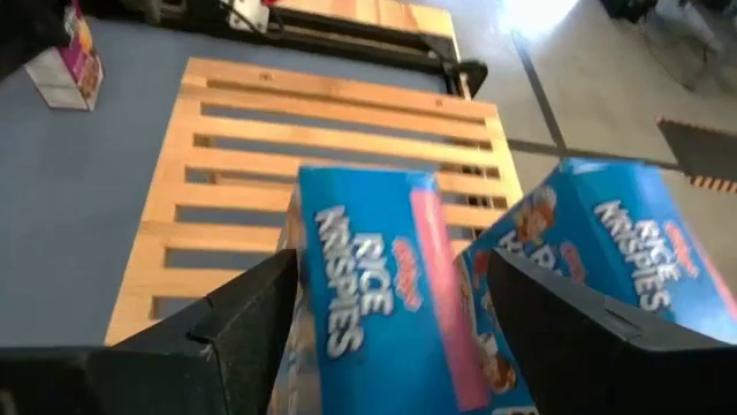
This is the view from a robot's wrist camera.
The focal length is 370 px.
<question>For the spot at pixel column 732, row 226 and the spot at pixel column 100, row 324, how much farther from the camera is the first?</question>
<answer>61.9 in</answer>
<question>Let me know the depth of the spot at pixel column 236, row 304.</question>
<answer>2.8 in</answer>
<question>Where along the depth axis is the spot at pixel column 192, row 370, counting from the camera?</question>
<answer>2.0 in</answer>
<question>Estimate the distance between the camera and the spot at pixel column 204, row 111.</question>
<answer>10.4 in</answer>
<question>depth of the spot at pixel column 215, row 40</question>
<answer>20.8 in</answer>
<question>Judging from the image, how far is the spot at pixel column 100, row 324 from the spot at pixel column 36, row 253?</question>
<answer>3.7 in</answer>
